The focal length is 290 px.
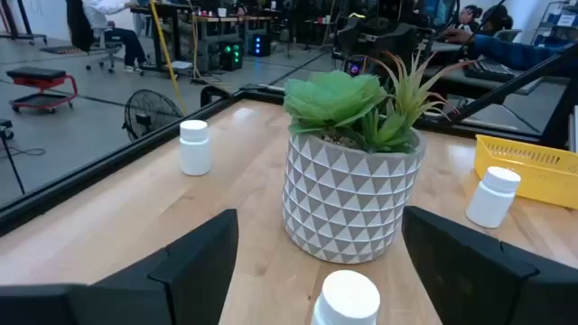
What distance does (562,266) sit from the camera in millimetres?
61

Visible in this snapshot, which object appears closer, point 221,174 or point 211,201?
point 211,201

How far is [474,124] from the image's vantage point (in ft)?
2.31

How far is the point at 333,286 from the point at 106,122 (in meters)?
2.91

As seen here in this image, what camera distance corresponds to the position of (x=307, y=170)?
26.2 centimetres

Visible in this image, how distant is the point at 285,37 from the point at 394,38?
161.69 inches

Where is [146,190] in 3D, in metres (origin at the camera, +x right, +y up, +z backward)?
(-0.182, -0.032, -0.367)

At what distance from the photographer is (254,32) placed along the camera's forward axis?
402.9 centimetres

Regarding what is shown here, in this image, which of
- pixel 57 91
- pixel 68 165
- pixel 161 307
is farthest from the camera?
pixel 57 91

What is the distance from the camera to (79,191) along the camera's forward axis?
1.160 feet

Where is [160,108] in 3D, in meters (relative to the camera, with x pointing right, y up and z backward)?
(-0.734, 0.319, -1.632)

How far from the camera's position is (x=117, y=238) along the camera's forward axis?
0.29m

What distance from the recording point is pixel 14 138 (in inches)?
83.58

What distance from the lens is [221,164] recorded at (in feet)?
1.46

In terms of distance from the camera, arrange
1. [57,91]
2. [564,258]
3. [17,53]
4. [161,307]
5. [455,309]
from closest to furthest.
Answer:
[161,307], [455,309], [564,258], [57,91], [17,53]

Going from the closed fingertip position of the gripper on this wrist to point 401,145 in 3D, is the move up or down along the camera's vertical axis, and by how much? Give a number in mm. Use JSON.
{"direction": "up", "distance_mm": 36}

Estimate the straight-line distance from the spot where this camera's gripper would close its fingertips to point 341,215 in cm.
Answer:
15.8

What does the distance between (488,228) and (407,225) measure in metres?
0.34

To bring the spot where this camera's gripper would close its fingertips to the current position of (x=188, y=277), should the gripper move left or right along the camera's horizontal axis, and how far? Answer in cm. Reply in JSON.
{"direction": "left", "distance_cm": 3.4}

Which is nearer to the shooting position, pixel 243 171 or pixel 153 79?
pixel 243 171

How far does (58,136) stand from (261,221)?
257.1cm

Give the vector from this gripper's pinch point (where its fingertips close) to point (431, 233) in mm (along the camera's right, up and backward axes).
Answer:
(32, -1, 23)

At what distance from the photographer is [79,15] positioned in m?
2.98

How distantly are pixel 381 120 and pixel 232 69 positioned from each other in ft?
12.87

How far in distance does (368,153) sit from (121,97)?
3.43 metres

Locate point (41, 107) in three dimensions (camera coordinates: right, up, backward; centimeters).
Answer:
(-223.7, 51.9, -259.5)
